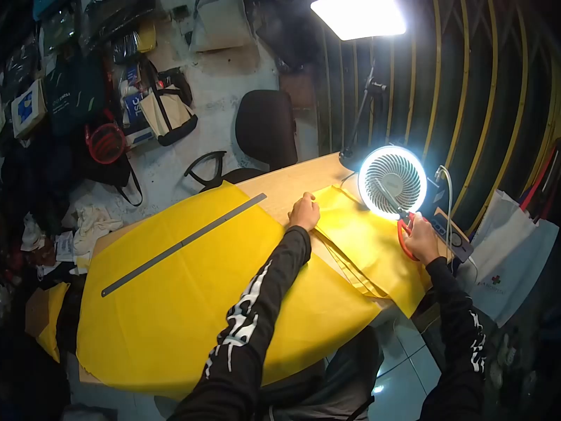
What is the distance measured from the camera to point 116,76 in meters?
0.702

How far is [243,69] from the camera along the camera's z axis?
1.055 meters

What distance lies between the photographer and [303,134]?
1339 mm

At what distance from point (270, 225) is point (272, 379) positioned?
0.398 meters

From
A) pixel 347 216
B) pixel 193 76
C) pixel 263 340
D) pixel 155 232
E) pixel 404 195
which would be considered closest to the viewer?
pixel 263 340

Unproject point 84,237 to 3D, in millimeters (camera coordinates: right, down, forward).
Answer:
(-1314, 175, 995)

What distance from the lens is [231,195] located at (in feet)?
2.316

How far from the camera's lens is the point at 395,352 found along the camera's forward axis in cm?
82.3

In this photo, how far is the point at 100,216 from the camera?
1.132 metres

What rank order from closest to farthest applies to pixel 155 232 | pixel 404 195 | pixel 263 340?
pixel 263 340 → pixel 404 195 → pixel 155 232

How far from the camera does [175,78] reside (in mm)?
871

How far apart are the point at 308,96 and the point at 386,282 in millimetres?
1115

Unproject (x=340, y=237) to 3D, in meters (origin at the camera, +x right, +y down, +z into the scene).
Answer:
(0.150, 0.066, 0.518)

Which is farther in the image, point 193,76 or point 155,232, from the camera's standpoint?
point 193,76

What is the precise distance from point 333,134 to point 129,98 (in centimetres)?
119.1

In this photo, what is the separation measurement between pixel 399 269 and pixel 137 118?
124.8 cm

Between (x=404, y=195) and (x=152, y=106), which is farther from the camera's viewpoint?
(x=152, y=106)

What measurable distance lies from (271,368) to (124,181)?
132.0 centimetres

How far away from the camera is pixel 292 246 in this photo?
1.322 feet

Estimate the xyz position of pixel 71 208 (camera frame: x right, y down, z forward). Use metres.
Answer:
(-1.506, -0.027, 1.000)

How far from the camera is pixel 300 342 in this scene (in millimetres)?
355

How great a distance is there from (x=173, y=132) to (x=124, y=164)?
1.328 feet

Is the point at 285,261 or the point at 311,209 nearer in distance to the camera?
the point at 285,261
